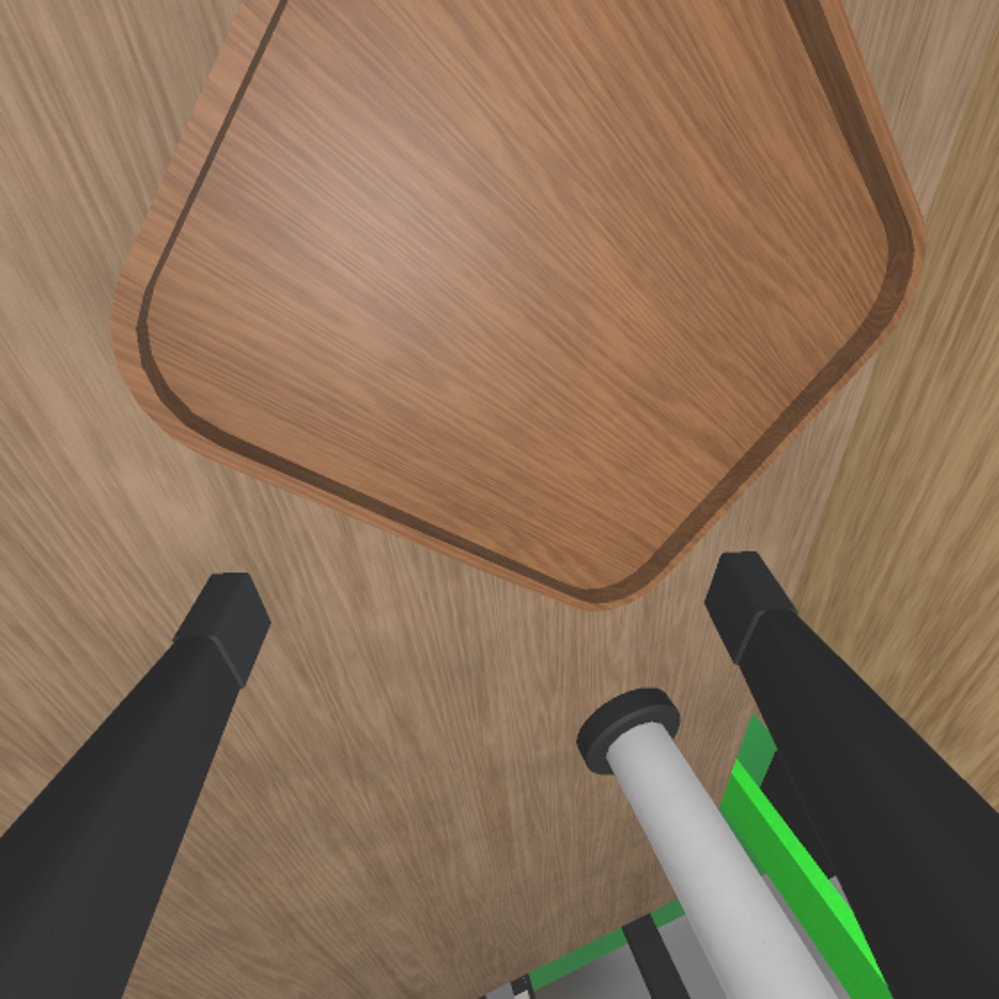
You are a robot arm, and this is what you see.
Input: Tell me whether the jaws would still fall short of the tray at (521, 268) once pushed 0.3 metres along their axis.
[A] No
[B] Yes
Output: A
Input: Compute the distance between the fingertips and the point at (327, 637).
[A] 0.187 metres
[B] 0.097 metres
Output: A
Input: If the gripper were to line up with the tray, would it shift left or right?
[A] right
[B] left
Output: A
